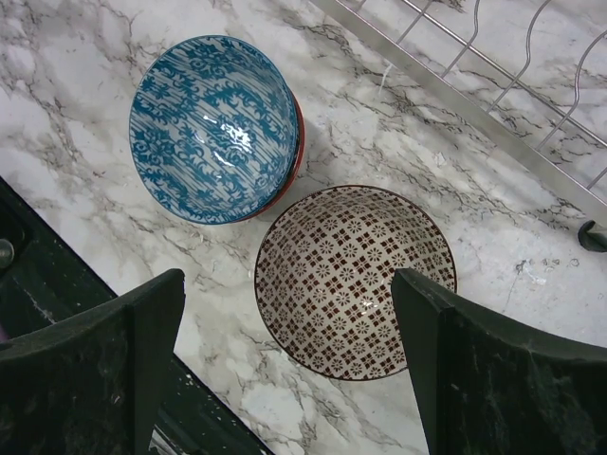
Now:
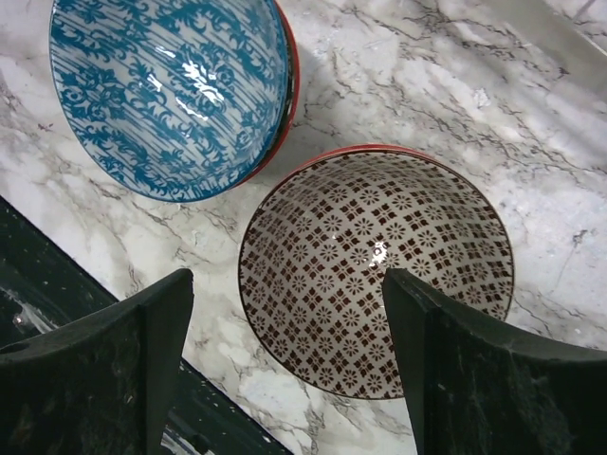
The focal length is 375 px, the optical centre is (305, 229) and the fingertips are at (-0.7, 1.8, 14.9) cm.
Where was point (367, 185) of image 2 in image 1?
[352, 217]
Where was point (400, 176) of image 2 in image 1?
[375, 209]
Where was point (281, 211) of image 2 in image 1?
[288, 231]
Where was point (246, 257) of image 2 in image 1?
[261, 262]
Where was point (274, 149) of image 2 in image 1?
[283, 189]
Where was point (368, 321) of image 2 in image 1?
[353, 326]
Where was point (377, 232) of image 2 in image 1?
[360, 255]
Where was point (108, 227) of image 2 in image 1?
[140, 255]
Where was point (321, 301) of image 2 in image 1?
[315, 309]
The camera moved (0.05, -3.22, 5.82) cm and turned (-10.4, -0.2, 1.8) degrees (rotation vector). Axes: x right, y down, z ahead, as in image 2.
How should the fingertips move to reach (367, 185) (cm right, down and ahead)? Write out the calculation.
Same point in image 1: (352, 217)
Lens distortion: small
Corrected for the turn = (352, 217) rotated by (10.4, 0.2, -1.8) degrees = (353, 146)
Disparity in y = 146 - 185 = -39 px
Pixels from centre = 146 - 229 = -83 px
Depth = (focal length · move down - pixels from centre · move ahead) / disparity = (375 · (-3.22) - (-83) · 5.82) / (-39) = (-1207.5 - (-483.06)) / (-39) = -724.44 / (-39) = 18.6 cm
Right of the camera = (x - centre x) · depth / focal length = (367 - 305) · 18.6 / 375 = 3.1 cm
Down from the camera = (y - centre y) · depth / focal length = (185 - 229) · 18.6 / 375 = -2.2 cm
From the fingertips = (right, down, depth) - fingertips = (3.1, -2.2, 18.6) - (-0.7, 1.8, 14.9) = (3.8, -4.0, 3.7) cm
Is that point where the fingertips would close? no
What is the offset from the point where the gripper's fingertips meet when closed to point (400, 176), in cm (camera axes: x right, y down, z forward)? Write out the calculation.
Same point in image 1: (375, 209)
Lens distortion: small
Corrected for the turn = (375, 209) rotated by (10.4, 0.2, -1.8) degrees = (377, 137)
Disparity in y = 137 - 176 = -39 px
Pixels from centre = 137 - 229 = -92 px
Depth = (focal length · move down - pixels from centre · move ahead) / disparity = (375 · (-3.22) - (-92) · 5.82) / (-39) = (-1207.5 - (-535.44)) / (-39) = -672.06 / (-39) = 17.2 cm
Right of the camera = (x - centre x) · depth / focal length = (400 - 305) · 17.2 / 375 = 4.4 cm
Down from the camera = (y - centre y) · depth / focal length = (176 - 229) · 17.2 / 375 = -2.4 cm
From the fingertips = (right, down, depth) - fingertips = (4.4, -2.4, 17.2) - (-0.7, 1.8, 14.9) = (5.1, -4.2, 2.3) cm
Is that point where the fingertips would close? no
